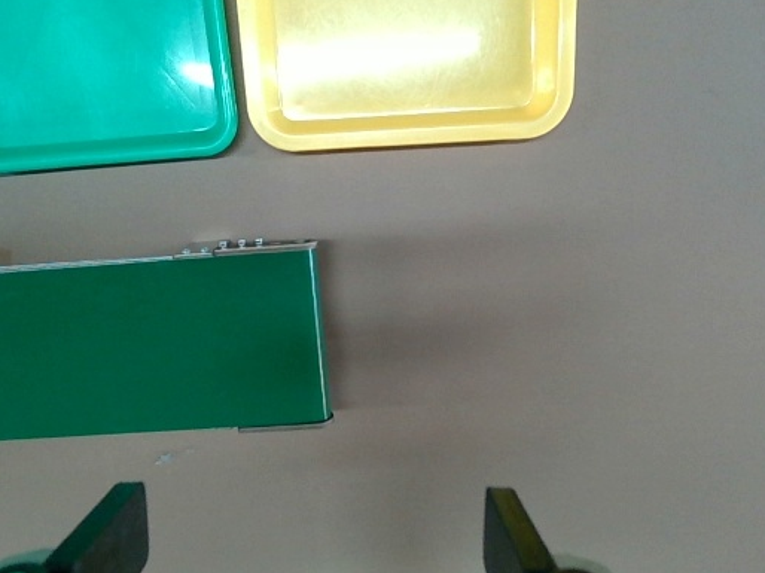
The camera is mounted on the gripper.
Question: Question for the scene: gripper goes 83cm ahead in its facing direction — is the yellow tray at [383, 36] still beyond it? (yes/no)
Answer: no

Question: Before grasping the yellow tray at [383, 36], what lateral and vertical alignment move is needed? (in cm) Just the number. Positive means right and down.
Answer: 3.4, -23.4

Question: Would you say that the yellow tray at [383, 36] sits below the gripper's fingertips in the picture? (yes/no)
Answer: no

